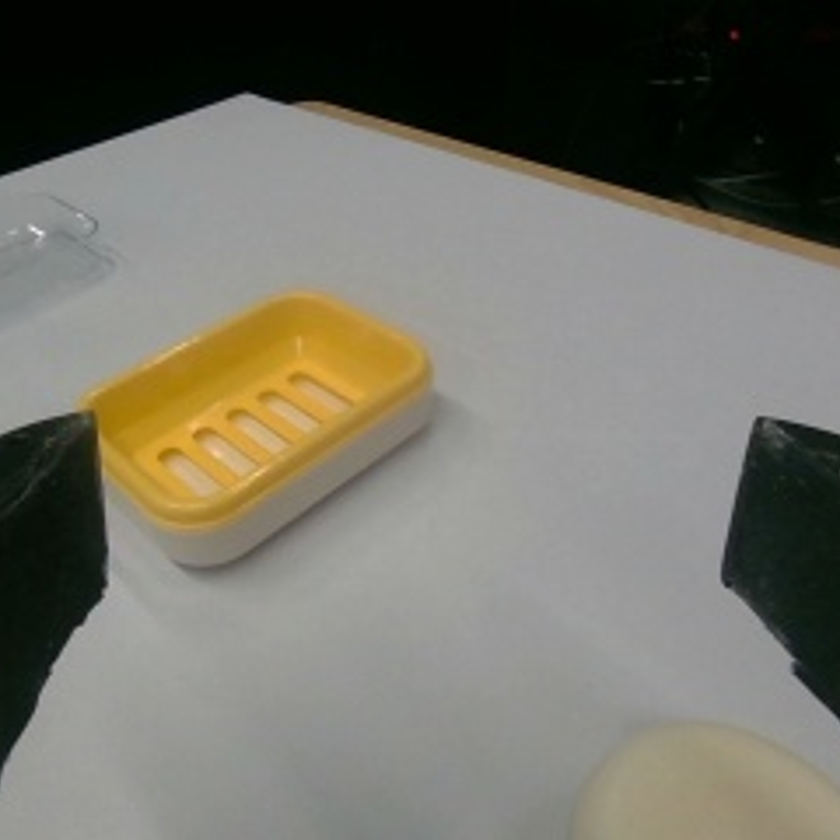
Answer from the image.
Before I pick it up, is the soap dish at (264,411) wider than 60 millimeters? Yes
Find the depth of the soap dish at (264,411). Approx. 328 millimeters
What's the camera depth reading for the round cream soap bar at (701,782)? Approx. 182 millimeters
